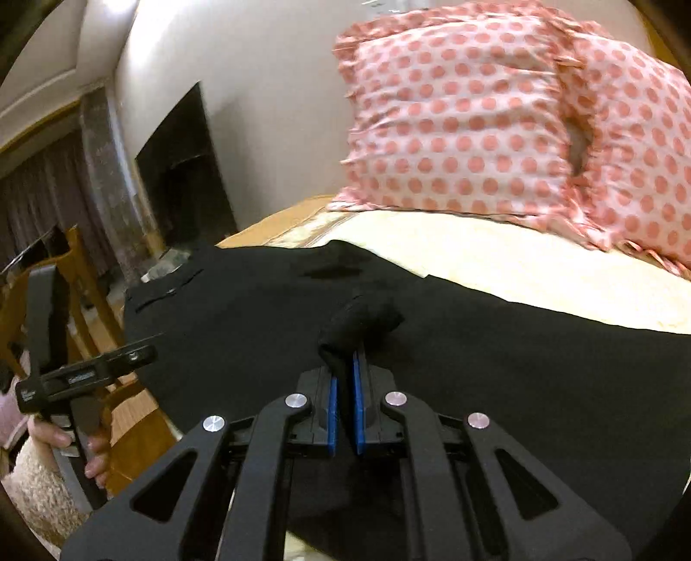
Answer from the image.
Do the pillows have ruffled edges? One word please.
Yes
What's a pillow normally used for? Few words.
Resting your head on
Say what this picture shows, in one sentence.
A gripper is pinching a piece of black fabric over a bed with polka dot pillows, while a hand at the left holds another black gripper-like device.
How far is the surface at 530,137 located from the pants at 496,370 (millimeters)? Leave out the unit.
368
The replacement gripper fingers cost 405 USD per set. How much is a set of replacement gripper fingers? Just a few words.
405 USD per set
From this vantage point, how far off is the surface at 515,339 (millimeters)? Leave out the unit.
166
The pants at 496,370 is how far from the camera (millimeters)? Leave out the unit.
151
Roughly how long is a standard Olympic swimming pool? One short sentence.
An Olympic swimming pool is 50 metres long.
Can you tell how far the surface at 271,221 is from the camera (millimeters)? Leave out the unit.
592
